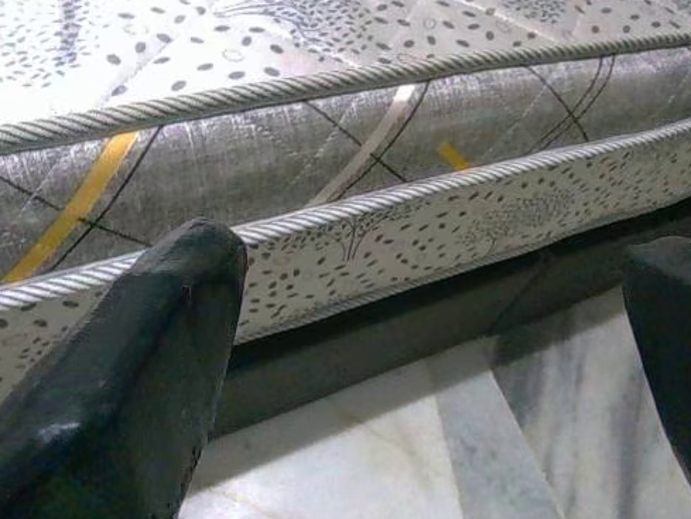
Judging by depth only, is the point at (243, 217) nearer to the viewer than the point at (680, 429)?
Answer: no
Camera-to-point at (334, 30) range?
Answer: 32.1 centimetres
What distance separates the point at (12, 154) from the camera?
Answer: 24.7 centimetres
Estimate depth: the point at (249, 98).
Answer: 28.1 centimetres
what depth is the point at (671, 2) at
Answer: 41.2 centimetres
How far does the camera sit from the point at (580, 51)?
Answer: 35.2 centimetres
